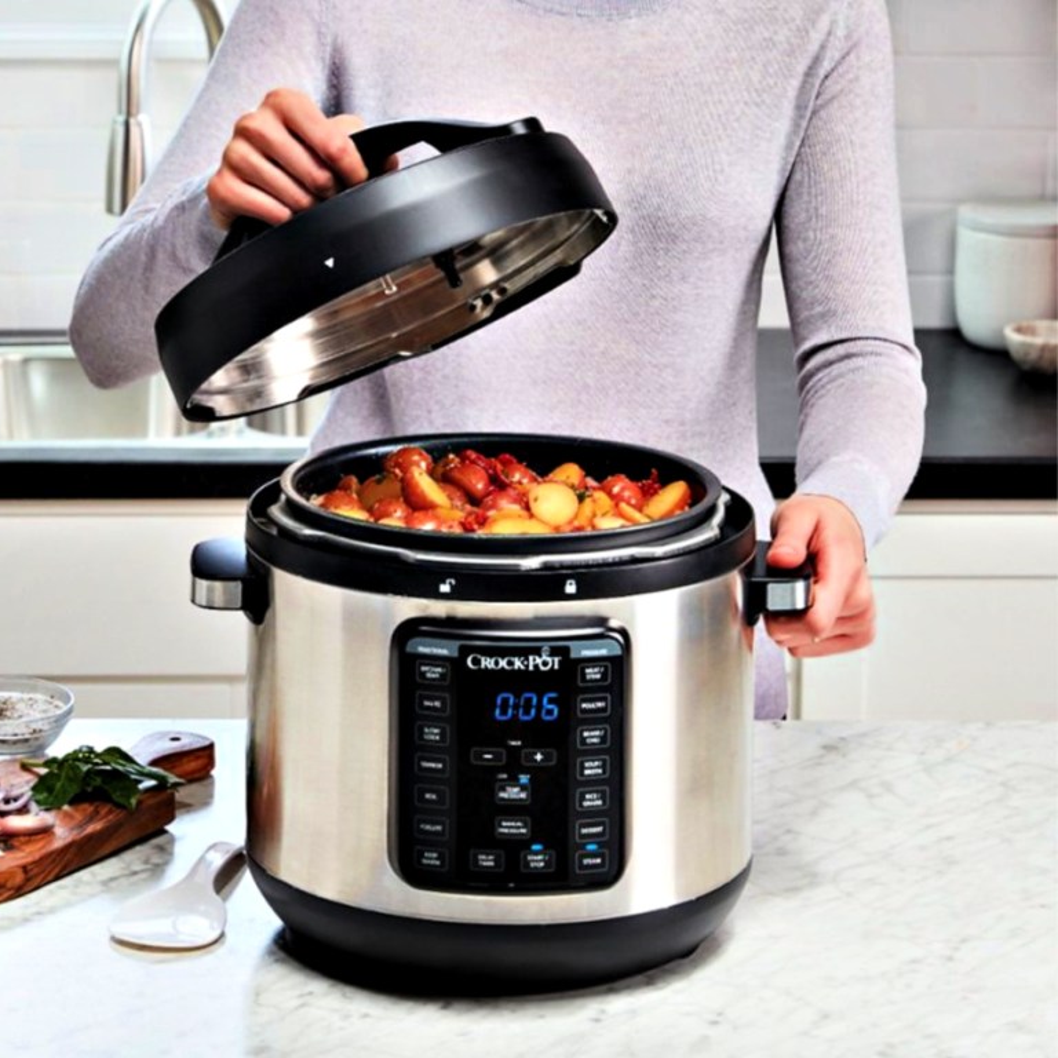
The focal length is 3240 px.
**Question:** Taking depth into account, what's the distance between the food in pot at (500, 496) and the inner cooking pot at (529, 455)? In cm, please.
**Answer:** 9.8 cm.

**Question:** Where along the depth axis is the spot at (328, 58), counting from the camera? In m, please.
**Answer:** 2.266 m.

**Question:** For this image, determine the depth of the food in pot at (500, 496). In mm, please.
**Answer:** 1834 mm.

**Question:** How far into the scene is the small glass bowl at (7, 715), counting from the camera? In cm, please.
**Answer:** 207.5 cm.

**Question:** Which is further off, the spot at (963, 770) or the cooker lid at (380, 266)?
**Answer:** The spot at (963, 770).

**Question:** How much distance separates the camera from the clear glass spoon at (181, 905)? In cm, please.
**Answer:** 183.3 cm.

